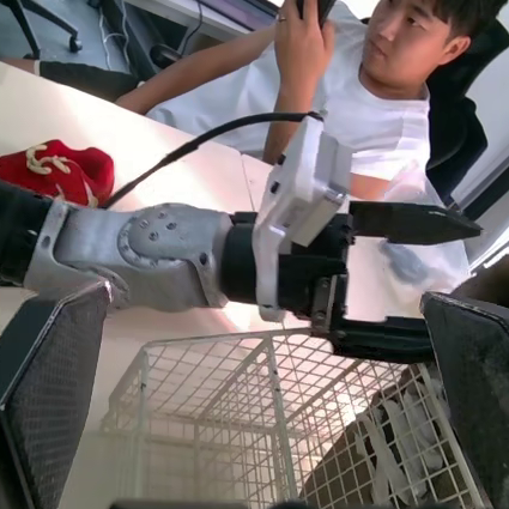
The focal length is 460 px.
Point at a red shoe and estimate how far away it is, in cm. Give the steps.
Pixel: (54, 170)
Opposite edges: (7, 155), (112, 183)
Size in pixels = √((112 - 7)² + (183 - 155)²) = 109 px
Real size ≈ 9.5 cm
Distance = focal length × real size / size in pixels = 460 × 9.5 / 109 = 40.1 cm
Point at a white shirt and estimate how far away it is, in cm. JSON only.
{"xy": [383, 131], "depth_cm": 89.0}
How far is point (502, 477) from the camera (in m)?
0.073
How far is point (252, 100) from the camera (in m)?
0.897
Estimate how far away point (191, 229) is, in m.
0.260
